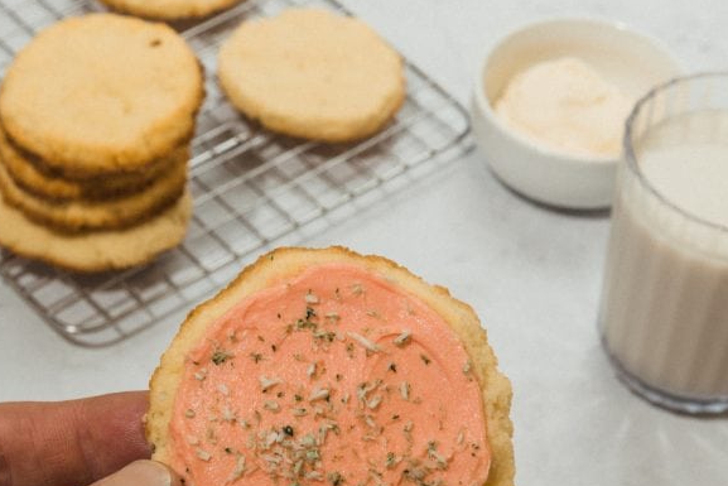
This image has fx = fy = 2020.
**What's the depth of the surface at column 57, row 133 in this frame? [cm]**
It's roughly 61.6 centimetres from the lens.

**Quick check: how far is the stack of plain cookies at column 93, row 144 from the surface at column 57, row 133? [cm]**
They're about 1.2 centimetres apart.

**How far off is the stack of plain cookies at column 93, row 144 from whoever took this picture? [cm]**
Looks like 61.4 centimetres.

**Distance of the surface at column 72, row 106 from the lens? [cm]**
I'd say 62.7 centimetres.

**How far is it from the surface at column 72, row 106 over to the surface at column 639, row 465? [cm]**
Best guess: 20.7 centimetres.

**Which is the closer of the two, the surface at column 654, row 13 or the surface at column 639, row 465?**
The surface at column 639, row 465 is closer.

